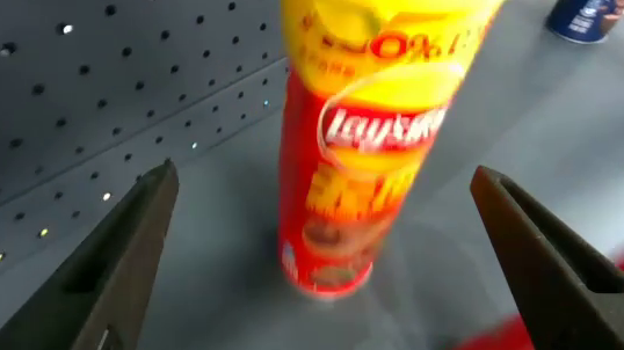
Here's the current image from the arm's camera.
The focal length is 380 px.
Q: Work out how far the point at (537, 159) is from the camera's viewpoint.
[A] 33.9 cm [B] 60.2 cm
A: A
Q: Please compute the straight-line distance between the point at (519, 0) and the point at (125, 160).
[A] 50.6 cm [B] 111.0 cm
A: A
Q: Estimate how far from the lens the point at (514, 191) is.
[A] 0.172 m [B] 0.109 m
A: B
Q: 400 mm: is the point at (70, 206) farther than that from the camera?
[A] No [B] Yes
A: A
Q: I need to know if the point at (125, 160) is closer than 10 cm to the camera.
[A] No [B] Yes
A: A
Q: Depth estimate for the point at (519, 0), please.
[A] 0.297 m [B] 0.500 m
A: B
